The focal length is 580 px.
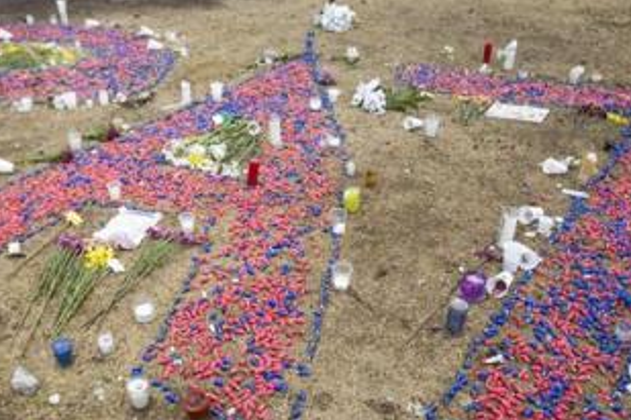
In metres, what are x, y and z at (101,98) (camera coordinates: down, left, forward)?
(-1.18, 2.30, 6.06)

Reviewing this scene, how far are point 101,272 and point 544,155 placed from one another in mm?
3954

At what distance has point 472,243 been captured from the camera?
4.26m

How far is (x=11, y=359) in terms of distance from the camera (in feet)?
10.1

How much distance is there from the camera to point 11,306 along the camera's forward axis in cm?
343

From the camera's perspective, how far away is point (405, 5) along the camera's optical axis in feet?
33.0

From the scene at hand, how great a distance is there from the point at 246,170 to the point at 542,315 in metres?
2.55

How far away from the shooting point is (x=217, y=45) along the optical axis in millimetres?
7984

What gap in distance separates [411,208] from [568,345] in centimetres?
157

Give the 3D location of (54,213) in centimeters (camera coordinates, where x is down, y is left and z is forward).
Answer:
(2, 203, 431)

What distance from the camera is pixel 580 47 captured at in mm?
8263

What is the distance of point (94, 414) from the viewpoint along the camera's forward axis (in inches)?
111

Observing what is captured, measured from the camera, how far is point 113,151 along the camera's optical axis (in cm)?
517

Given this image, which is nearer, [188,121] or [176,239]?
[176,239]

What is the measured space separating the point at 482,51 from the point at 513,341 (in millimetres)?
5451

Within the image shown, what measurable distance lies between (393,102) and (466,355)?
3510 millimetres

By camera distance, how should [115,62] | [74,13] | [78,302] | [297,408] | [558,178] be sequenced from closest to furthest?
[297,408] < [78,302] < [558,178] < [115,62] < [74,13]

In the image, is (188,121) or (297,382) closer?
(297,382)

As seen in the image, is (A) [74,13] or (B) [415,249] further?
(A) [74,13]

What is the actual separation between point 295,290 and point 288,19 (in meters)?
6.46

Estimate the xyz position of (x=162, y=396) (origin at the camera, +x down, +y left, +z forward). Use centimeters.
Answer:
(98, 81, 294)

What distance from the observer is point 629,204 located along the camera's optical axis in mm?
4796

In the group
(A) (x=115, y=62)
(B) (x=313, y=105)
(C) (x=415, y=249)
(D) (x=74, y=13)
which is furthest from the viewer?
(D) (x=74, y=13)
